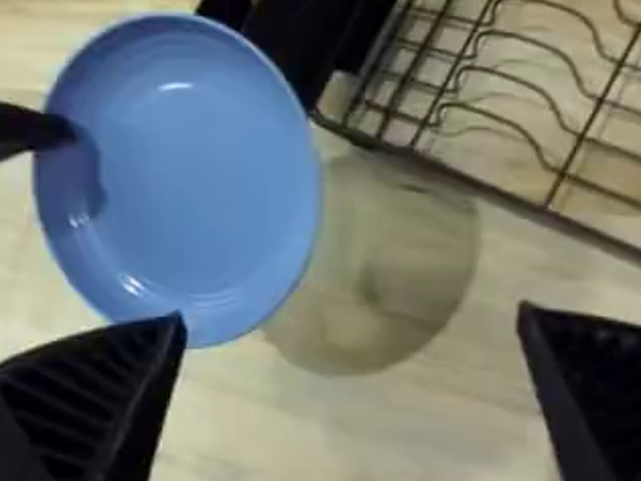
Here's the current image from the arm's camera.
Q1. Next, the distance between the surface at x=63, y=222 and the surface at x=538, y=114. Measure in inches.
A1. Measured point to point, the surface at x=63, y=222 and the surface at x=538, y=114 are 12.4 in apart.

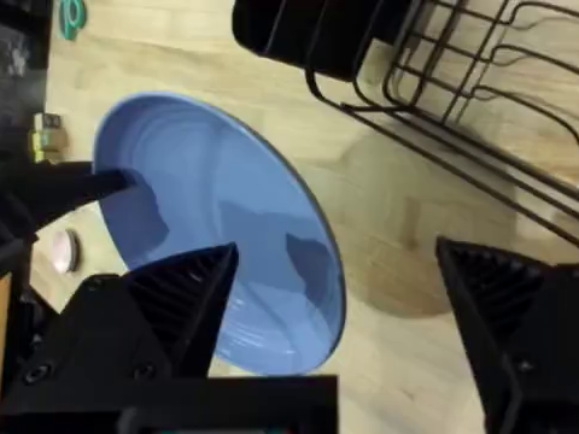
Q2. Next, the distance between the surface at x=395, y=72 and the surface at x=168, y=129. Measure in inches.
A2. Measured point to point, the surface at x=395, y=72 and the surface at x=168, y=129 are 8.6 in apart.

